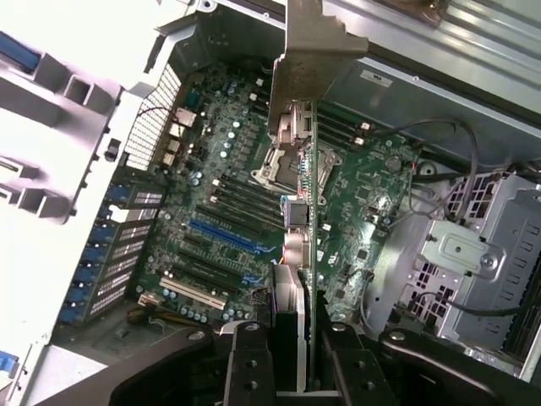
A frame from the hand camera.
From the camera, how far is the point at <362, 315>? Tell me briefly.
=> Close to 39.4 cm.
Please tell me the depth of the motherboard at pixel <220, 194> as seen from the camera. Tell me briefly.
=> It's 42.0 cm away.
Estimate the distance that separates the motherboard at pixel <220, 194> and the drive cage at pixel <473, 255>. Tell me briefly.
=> My estimate is 29.6 cm.
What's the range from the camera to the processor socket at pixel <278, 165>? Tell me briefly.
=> 42.4 cm.
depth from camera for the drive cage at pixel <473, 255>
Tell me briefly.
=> Somewhere near 35.2 cm.
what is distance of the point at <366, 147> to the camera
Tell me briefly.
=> About 43.0 cm.
